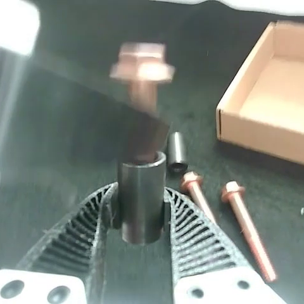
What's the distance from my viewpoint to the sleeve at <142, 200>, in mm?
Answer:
117 millimetres from the camera.
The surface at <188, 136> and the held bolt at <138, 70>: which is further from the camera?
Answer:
The surface at <188, 136>.
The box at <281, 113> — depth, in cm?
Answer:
That's 28.0 centimetres.
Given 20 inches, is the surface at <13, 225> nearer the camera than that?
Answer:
Yes.
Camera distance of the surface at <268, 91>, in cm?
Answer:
Roughly 30.3 centimetres from the viewpoint.
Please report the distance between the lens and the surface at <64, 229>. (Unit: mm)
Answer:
96 millimetres.
